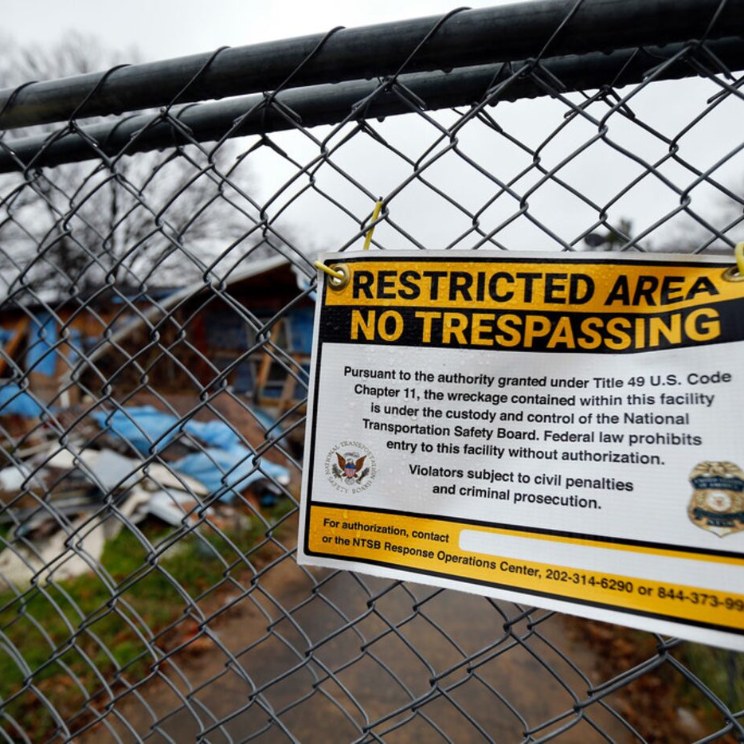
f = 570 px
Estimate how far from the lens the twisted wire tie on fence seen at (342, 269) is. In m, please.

0.53m

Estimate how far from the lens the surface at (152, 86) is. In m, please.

0.62m

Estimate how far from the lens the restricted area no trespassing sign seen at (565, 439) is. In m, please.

0.47m

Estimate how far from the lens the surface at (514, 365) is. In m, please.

0.49m

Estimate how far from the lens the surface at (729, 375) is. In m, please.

0.43m

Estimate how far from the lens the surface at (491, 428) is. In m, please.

0.49m

